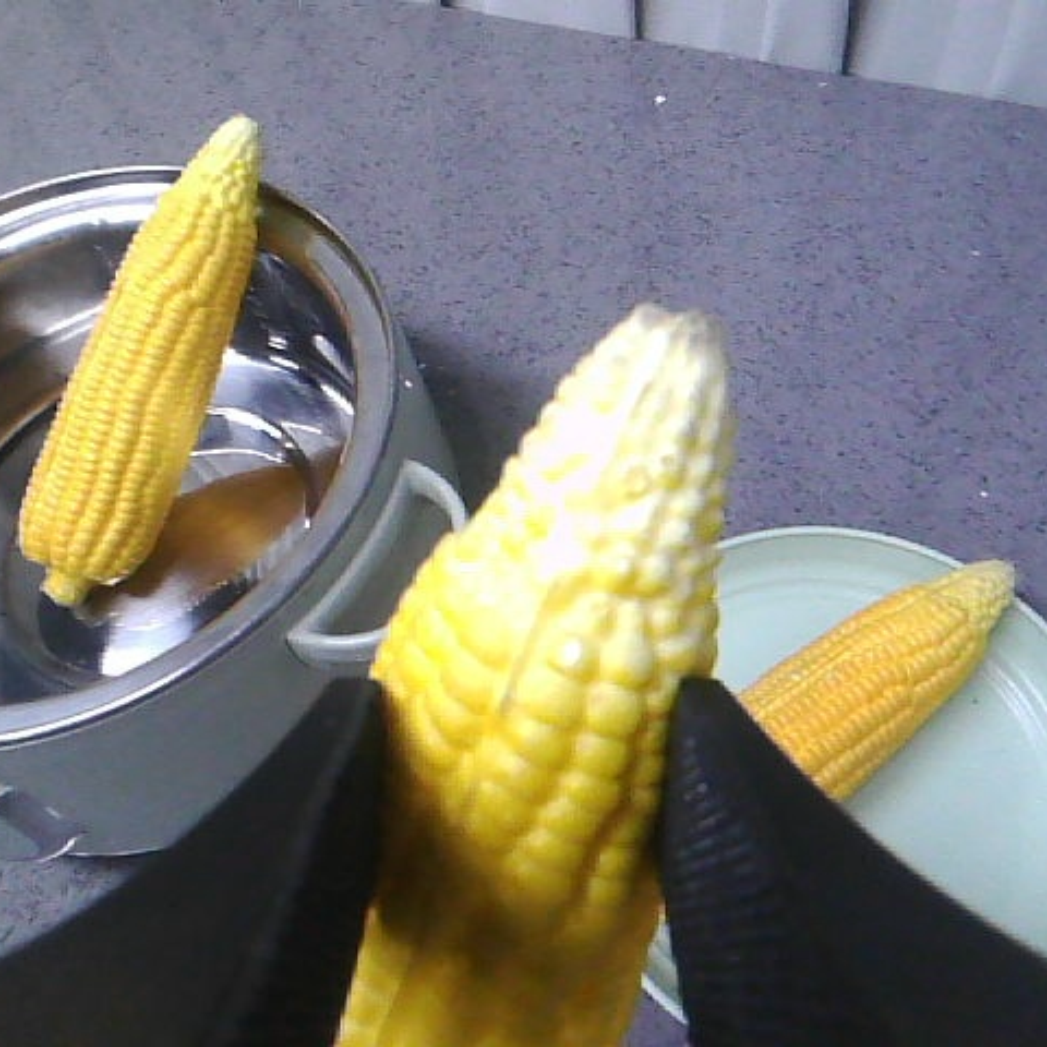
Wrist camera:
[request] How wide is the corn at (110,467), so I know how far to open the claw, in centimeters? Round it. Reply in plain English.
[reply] The corn at (110,467) measures 5 centimeters across.
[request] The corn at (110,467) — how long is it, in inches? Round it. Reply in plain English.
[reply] Along its longest axis, the corn at (110,467) measures 8 inches.
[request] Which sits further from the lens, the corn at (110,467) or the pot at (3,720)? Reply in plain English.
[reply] Between the corn at (110,467) and the pot at (3,720), the one that lies farther from the camera is the corn.
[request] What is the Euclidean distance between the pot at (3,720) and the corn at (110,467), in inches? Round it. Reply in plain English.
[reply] The segment joining the pot at (3,720) and the corn at (110,467) has a length of 4 inches.
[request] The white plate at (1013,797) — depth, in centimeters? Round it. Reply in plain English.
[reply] The camera sees the white plate at (1013,797) at a depth of 39 centimeters.
